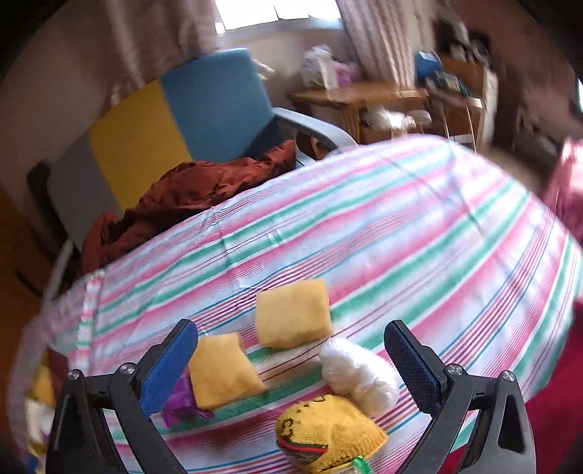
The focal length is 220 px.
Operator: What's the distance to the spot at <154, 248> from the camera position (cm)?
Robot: 36.9 cm
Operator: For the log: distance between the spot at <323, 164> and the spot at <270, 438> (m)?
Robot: 0.440 m
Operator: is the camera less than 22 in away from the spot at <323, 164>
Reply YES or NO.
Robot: YES
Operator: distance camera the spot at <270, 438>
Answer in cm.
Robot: 15.0 cm
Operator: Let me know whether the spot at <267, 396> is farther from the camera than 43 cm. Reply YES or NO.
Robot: NO
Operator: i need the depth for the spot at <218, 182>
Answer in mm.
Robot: 504 mm
